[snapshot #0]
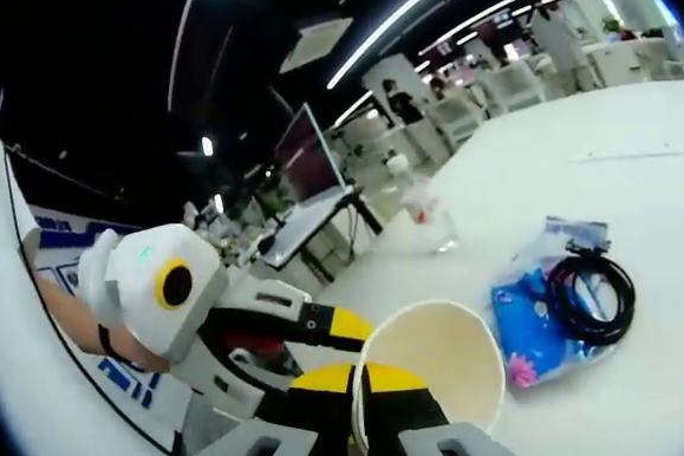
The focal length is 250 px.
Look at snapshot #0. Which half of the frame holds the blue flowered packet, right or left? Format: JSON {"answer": "right"}
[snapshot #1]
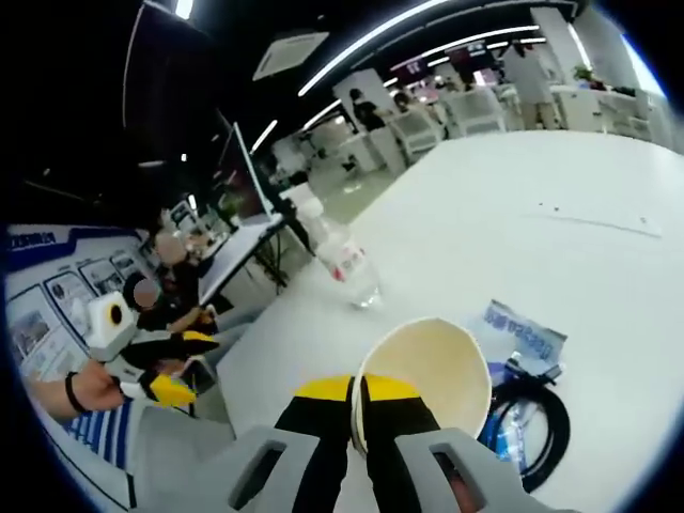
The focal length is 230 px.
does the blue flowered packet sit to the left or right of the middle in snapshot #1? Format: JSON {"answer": "right"}
